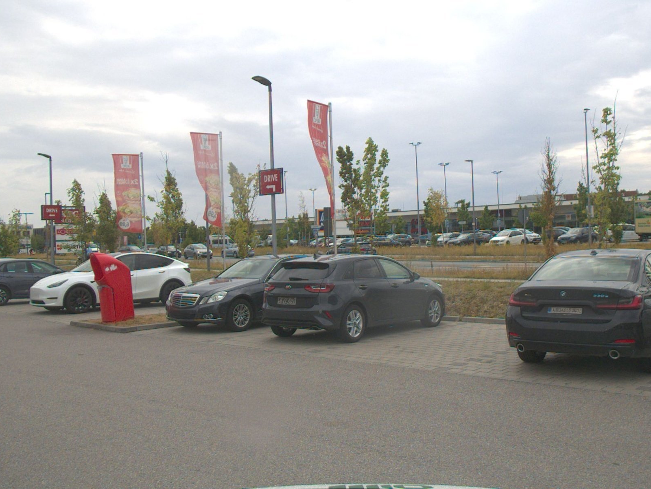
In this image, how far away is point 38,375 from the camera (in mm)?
8965

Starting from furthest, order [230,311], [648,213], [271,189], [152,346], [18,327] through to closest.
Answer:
[648,213]
[271,189]
[18,327]
[230,311]
[152,346]

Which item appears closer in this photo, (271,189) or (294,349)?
(294,349)

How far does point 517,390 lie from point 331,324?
4.26m

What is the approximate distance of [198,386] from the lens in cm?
783

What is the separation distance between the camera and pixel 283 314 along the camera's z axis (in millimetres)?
11250

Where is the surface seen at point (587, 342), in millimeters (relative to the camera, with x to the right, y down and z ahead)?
(2990, 1065, 7421)

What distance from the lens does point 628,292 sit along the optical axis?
7.31 m

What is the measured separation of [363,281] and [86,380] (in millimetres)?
4920

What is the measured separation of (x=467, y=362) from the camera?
889 cm

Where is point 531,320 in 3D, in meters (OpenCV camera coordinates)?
(2.51, 0.88, 7.96)

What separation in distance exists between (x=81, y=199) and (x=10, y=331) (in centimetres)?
2888

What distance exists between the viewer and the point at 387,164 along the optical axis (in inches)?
799

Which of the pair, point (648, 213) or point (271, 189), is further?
point (648, 213)

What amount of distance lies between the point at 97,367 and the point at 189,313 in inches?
138

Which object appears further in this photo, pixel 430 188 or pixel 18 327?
pixel 430 188

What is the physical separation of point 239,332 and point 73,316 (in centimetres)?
695

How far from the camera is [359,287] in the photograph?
1135 cm

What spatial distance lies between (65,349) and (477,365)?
7.13m

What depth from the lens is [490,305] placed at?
68.5 feet

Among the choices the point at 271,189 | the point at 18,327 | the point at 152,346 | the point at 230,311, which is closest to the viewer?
the point at 152,346

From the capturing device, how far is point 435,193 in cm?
5603

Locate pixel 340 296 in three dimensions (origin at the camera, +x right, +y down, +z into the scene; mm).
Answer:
(253, 817, 10940)
